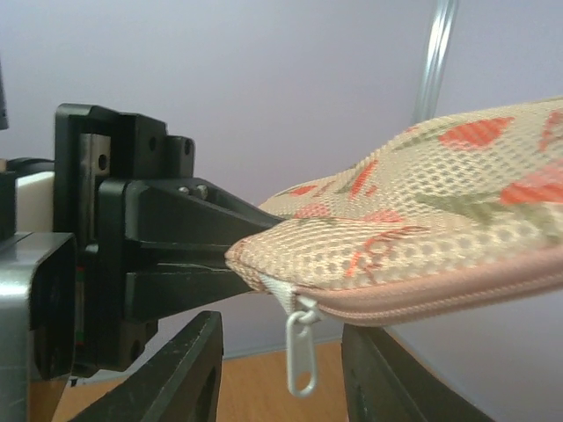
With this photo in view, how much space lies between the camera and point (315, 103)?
644mm

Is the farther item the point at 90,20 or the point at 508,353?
the point at 508,353

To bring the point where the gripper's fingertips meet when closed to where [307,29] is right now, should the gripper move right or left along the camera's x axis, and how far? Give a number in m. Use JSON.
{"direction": "right", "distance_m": 0.049}

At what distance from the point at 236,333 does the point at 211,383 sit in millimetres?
670

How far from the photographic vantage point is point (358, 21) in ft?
2.087

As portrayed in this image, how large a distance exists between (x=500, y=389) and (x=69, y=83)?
0.837 m

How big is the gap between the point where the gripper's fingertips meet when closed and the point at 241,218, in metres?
0.043

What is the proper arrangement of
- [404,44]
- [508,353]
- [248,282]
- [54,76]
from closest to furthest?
[248,282]
[54,76]
[508,353]
[404,44]

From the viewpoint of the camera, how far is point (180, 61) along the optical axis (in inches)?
20.90

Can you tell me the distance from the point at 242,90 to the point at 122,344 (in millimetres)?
523

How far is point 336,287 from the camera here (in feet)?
0.241

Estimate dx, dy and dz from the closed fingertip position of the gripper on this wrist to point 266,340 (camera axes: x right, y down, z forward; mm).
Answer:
(-28, 252, 650)

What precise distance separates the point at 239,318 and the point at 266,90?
17.50 inches

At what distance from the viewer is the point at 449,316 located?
692mm

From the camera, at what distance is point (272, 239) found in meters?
0.102

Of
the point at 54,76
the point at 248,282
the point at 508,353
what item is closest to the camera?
the point at 248,282

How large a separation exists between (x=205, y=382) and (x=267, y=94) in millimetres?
579

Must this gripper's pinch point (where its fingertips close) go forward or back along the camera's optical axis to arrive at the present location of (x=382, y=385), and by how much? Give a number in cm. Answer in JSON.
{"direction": "back", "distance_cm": 3.5}

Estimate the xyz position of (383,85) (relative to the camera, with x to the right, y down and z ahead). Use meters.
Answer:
(0.213, -0.249, 0.698)

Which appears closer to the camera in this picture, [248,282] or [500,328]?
[248,282]

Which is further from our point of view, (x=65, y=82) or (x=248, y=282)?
(x=65, y=82)

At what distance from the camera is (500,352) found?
58.8cm

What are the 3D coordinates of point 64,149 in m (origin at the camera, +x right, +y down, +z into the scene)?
(-0.070, -0.019, 0.112)

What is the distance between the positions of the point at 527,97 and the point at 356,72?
0.288 m

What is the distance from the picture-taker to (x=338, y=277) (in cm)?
7.4

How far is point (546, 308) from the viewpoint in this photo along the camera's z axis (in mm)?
524

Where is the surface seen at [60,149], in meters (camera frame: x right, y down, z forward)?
(-0.072, -0.019, 0.112)
